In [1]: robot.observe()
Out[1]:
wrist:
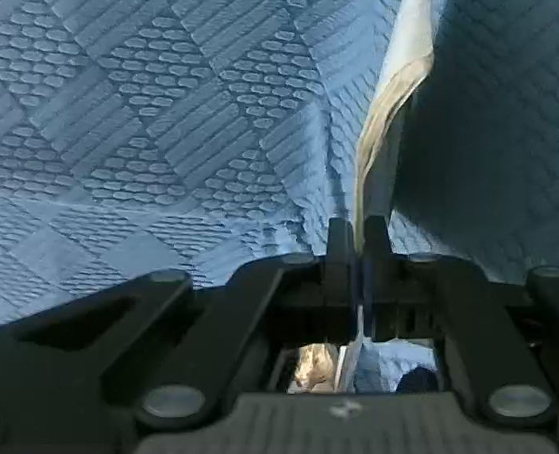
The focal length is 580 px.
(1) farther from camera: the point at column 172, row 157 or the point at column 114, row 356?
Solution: point at column 172, row 157
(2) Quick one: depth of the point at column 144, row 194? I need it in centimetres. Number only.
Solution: 41.5
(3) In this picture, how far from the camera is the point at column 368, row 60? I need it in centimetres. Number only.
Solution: 35.7
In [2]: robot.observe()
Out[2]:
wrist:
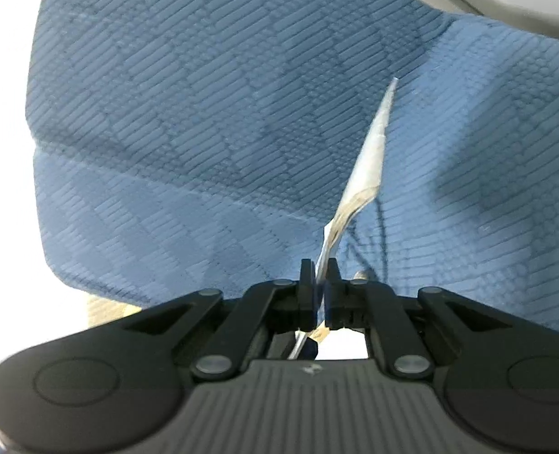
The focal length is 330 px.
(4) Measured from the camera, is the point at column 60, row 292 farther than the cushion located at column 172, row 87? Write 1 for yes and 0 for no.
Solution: 1
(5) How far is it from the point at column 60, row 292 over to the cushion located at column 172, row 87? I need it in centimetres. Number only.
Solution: 204.5
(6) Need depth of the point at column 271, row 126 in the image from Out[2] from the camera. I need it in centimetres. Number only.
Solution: 41.6
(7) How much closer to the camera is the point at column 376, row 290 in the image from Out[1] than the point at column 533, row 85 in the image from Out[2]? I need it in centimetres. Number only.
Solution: 12.4
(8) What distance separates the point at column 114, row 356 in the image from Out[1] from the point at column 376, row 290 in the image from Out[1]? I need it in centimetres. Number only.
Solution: 4.6
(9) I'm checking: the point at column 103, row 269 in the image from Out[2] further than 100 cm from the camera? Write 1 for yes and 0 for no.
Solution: 0
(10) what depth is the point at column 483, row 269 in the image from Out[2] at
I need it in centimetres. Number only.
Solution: 27.1
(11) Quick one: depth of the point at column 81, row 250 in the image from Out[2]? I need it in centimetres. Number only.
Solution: 55.1
